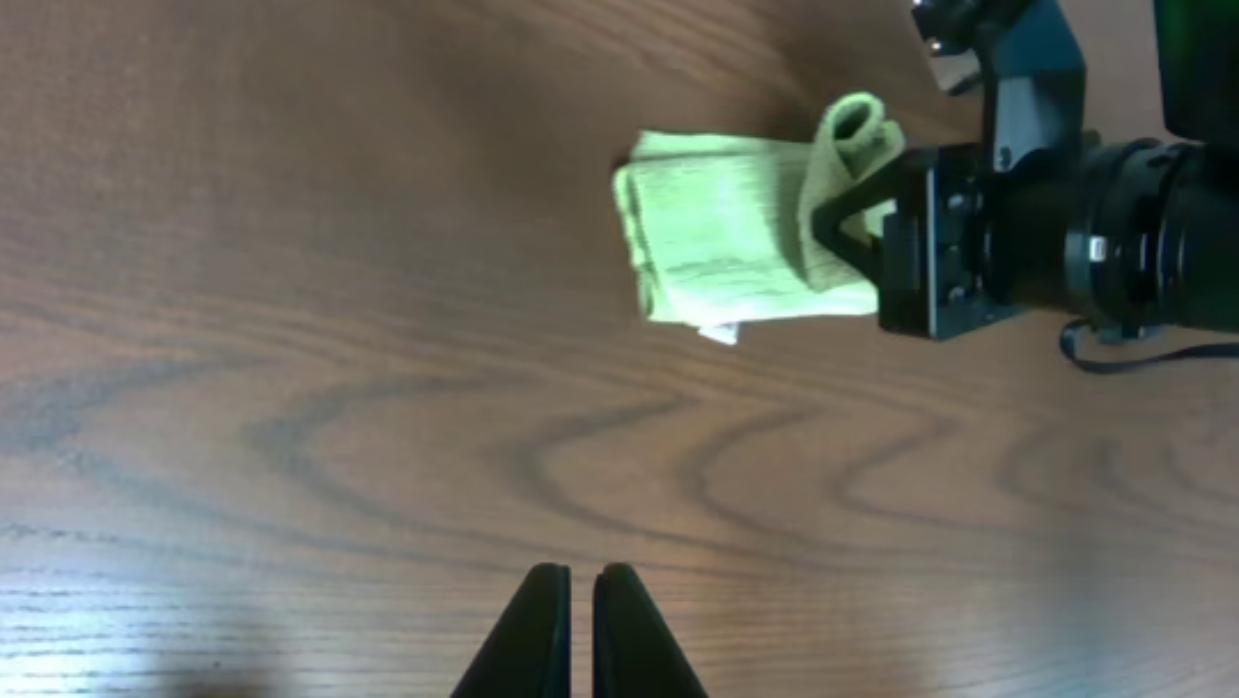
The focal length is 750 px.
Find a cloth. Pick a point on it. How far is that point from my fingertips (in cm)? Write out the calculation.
Where the fingertips would meet: pixel (570, 600), depth: about 9.5 cm
Cloth: pixel (717, 194), depth: about 41.4 cm
Ahead = object depth - fingertip depth = 41.4 - 9.5 = 31.9 cm
Right of the fingertips: about 7.8 cm
Down from the fingertips: about -11.2 cm
Straight-line distance = sqrt(ahead^2 + right^2 + down^2) = sqrt(31.9^2 + 7.8^2 + (-11.2)^2) = 34.7 cm
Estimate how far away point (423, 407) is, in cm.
35.1
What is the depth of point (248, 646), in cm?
31.3
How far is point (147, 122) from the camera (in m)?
0.320
